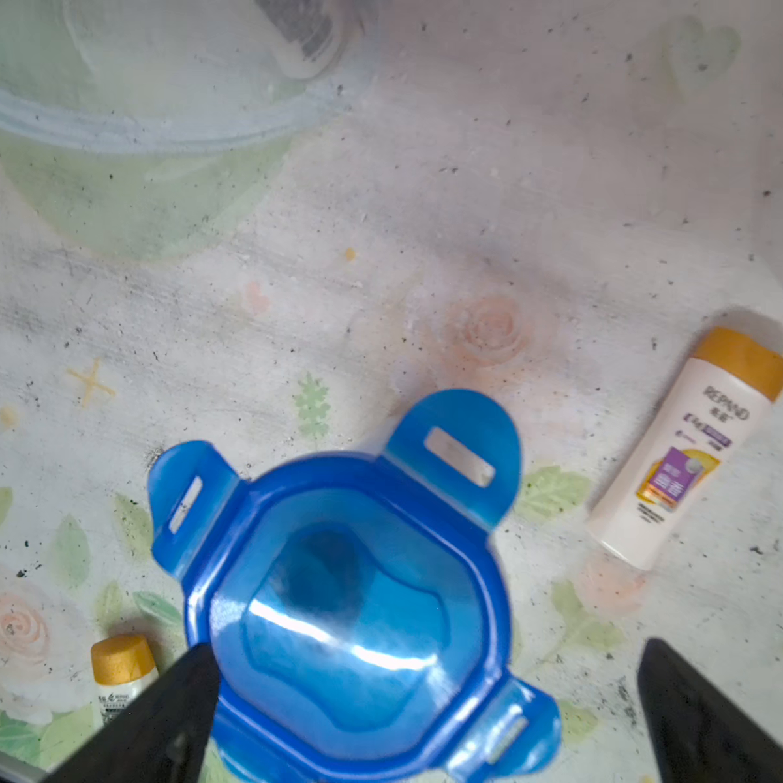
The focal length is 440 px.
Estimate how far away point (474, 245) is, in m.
0.24
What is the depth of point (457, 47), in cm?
22.4
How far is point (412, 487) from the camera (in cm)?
10.8
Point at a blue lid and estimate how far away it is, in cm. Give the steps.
Location: (335, 566)
Opposite edges: (186, 626), (501, 580)
Size in the image = √((501 − 186)² + (626 − 580)²) = 318 px
True size ≈ 8.3 cm
Depth = focal length × true size ÷ size in the image = 440 × 8.3 ÷ 318 = 11.5 cm
